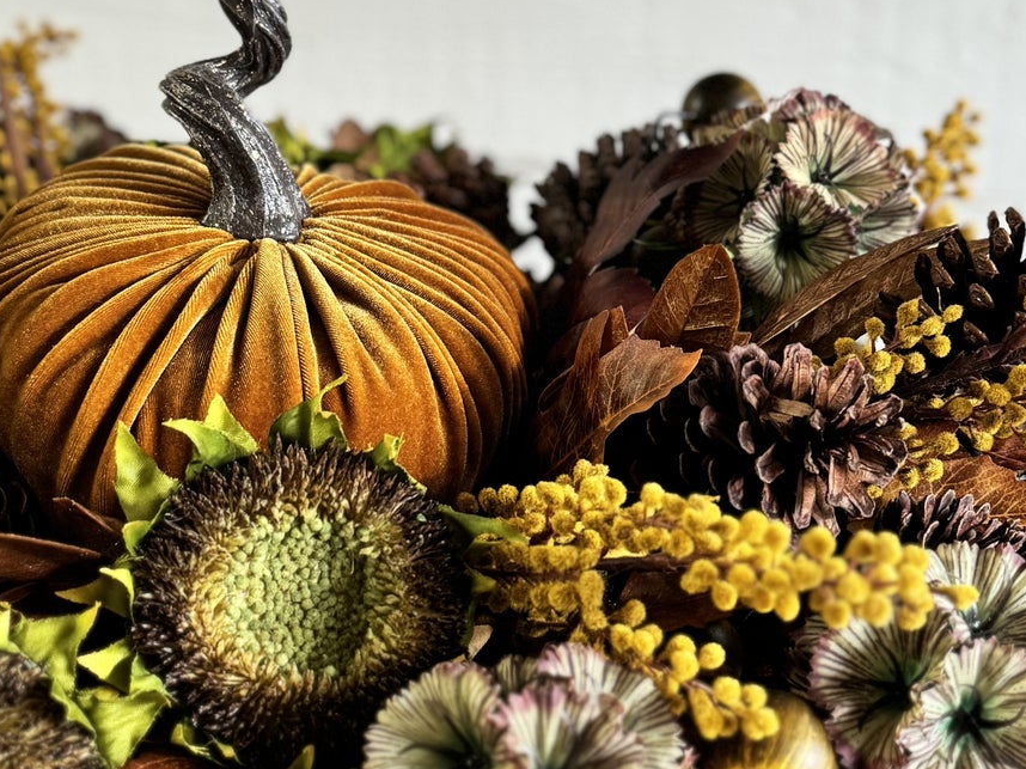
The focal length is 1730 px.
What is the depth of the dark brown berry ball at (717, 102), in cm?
61.6
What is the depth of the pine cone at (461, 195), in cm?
64.1
